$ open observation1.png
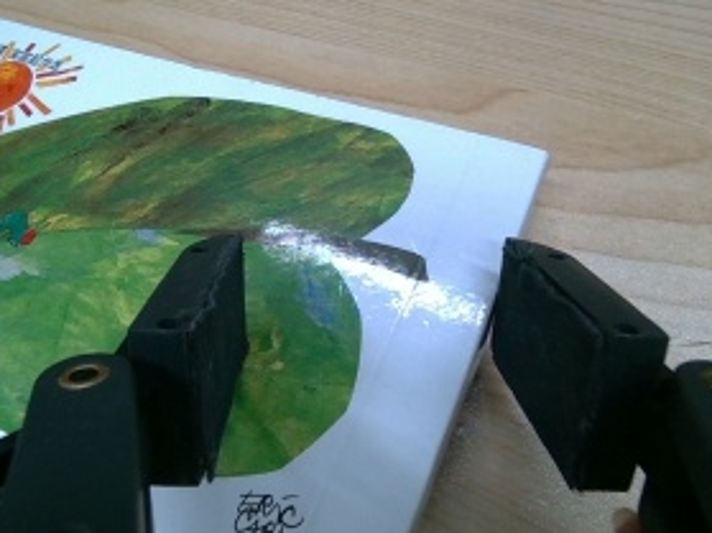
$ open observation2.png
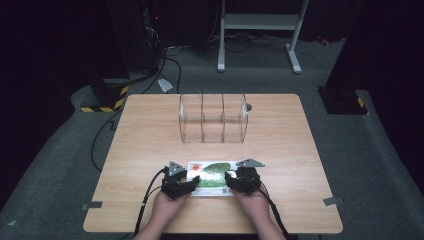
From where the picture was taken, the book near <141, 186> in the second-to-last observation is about 12.2 centimeters away.
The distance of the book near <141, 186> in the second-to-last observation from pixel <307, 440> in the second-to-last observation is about 7.0 centimeters.
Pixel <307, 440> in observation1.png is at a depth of 8.6 centimeters.
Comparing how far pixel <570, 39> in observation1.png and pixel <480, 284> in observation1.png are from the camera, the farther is pixel <570, 39> in observation1.png.
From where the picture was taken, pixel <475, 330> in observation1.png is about 9.2 centimeters away.
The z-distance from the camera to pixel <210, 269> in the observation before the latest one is 8.3 centimeters.
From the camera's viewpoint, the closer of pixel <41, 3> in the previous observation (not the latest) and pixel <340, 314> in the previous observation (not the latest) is pixel <340, 314> in the previous observation (not the latest).
